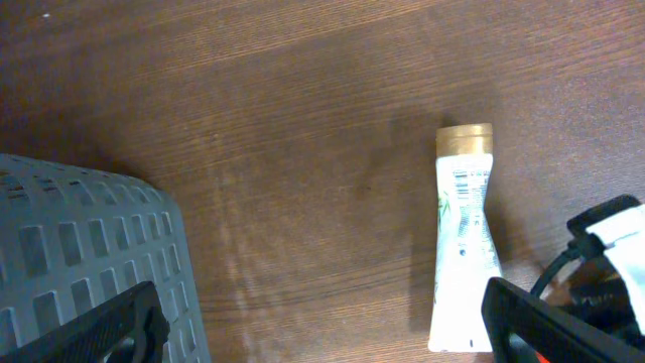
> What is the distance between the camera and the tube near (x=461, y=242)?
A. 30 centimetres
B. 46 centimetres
A. 30 centimetres
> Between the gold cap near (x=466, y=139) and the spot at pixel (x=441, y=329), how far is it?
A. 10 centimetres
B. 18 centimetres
B. 18 centimetres
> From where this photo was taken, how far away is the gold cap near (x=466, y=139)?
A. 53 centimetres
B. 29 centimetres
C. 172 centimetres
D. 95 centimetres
B. 29 centimetres
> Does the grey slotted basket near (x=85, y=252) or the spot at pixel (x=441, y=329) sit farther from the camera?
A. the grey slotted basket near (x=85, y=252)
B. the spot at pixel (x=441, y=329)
B. the spot at pixel (x=441, y=329)
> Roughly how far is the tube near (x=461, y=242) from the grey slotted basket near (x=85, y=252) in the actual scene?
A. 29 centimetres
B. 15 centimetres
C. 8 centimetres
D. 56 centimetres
A. 29 centimetres
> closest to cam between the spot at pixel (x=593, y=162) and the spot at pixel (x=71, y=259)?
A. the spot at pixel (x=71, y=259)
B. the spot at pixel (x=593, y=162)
A. the spot at pixel (x=71, y=259)
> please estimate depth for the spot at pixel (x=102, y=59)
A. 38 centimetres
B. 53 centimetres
A. 38 centimetres
